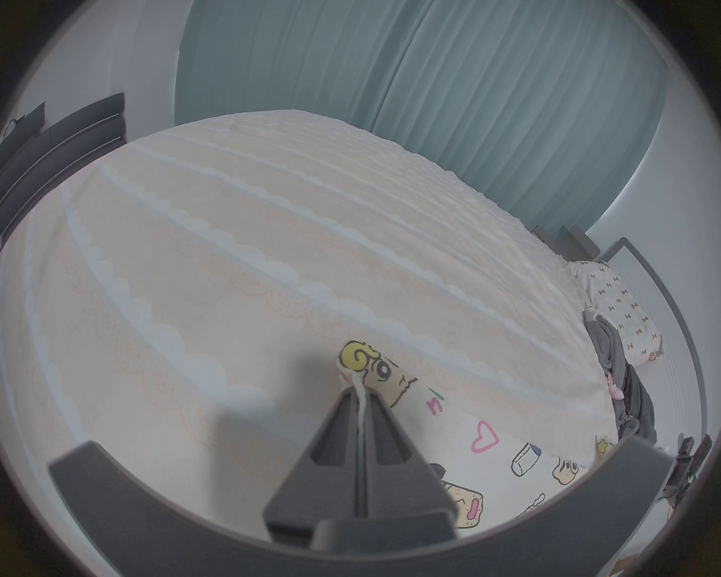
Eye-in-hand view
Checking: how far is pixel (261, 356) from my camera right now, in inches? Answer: Approx. 3.6 in
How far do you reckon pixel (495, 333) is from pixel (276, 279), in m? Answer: Approx. 0.203 m
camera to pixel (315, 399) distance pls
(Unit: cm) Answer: Approx. 8.8 cm
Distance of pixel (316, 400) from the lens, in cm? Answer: Approx. 8.8 cm
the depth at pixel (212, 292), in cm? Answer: Approx. 10.1 cm
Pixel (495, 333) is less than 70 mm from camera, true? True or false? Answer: False
